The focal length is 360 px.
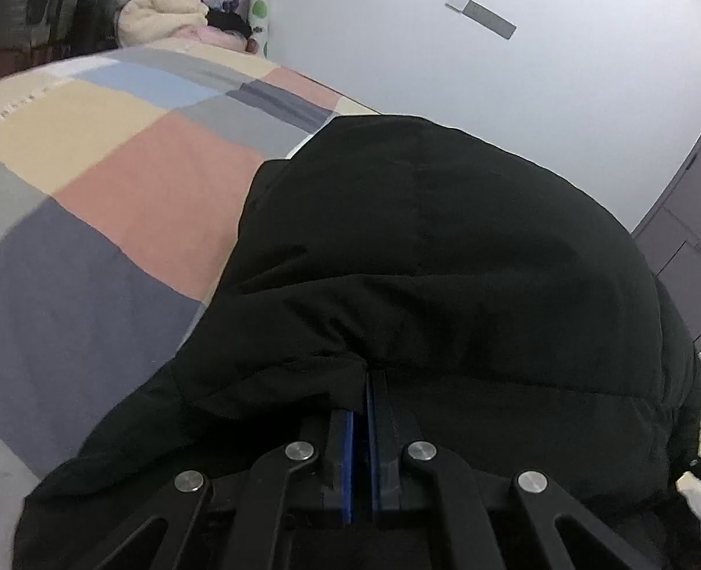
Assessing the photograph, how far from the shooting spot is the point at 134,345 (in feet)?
0.611

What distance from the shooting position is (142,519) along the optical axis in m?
0.049

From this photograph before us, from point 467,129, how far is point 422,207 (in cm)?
171.6

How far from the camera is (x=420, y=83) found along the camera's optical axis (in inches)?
59.01

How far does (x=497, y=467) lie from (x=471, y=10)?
1809mm

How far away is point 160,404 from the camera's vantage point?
0.110 meters

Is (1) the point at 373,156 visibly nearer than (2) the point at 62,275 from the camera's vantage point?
Yes

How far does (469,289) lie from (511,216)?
0.041m

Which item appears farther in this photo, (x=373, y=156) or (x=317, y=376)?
(x=373, y=156)

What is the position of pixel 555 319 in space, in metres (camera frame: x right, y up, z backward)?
(0.082, -0.014, -0.125)

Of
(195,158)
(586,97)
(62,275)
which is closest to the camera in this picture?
(62,275)

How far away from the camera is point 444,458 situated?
0.070 m

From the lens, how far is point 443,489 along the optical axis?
6.0 cm

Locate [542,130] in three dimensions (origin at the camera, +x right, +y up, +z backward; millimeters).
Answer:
(948, 774, -1470)

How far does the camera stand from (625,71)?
113.6 centimetres

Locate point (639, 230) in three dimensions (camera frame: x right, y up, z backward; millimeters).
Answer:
(1671, 321, -1555)

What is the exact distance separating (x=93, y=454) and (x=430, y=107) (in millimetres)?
1798

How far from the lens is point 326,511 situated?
0.061 meters

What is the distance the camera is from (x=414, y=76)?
148.5cm

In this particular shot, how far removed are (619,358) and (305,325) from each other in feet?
0.496

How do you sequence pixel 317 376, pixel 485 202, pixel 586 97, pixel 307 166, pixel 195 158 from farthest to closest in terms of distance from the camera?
pixel 586 97 → pixel 195 158 → pixel 307 166 → pixel 485 202 → pixel 317 376

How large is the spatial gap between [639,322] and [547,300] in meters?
0.084

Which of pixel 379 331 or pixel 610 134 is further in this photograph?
pixel 610 134
